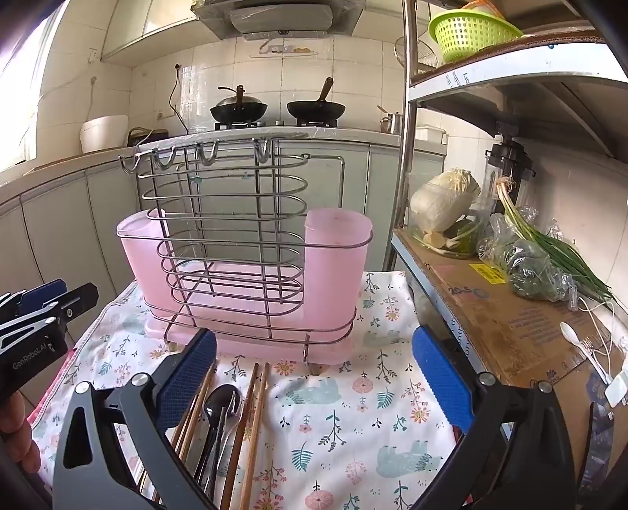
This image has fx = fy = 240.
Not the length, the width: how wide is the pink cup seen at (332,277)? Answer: 5.2 centimetres.
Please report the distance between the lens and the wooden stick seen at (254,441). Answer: 17.0 centimetres.
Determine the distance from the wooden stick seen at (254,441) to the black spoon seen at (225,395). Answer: 6.5 centimetres.
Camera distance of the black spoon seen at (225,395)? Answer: 21.6 centimetres.
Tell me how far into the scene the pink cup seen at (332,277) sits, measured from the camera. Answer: 20.9 centimetres.
